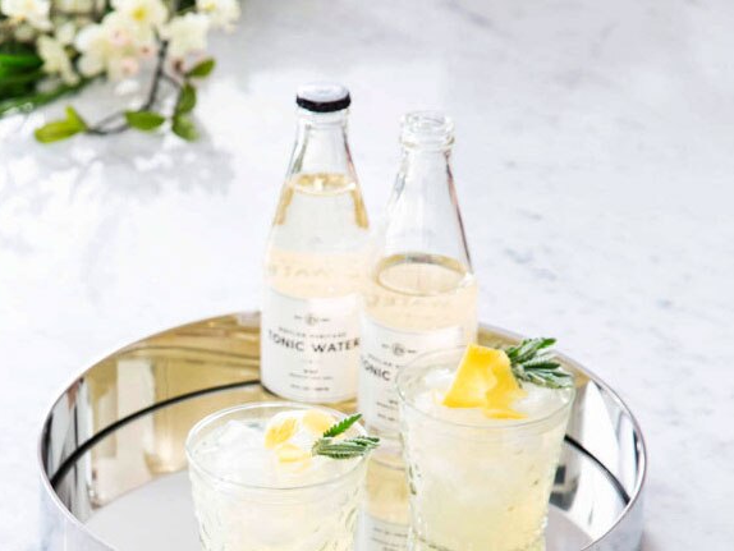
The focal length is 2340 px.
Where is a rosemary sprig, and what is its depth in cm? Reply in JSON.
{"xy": [537, 363], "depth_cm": 110.6}
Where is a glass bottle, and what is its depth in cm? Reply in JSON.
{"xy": [414, 272], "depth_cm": 120.9}
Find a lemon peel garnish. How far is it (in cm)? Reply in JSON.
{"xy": [485, 384], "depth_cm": 108.9}
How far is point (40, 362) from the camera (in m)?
1.399
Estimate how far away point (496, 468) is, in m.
1.092
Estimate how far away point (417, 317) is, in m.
1.184
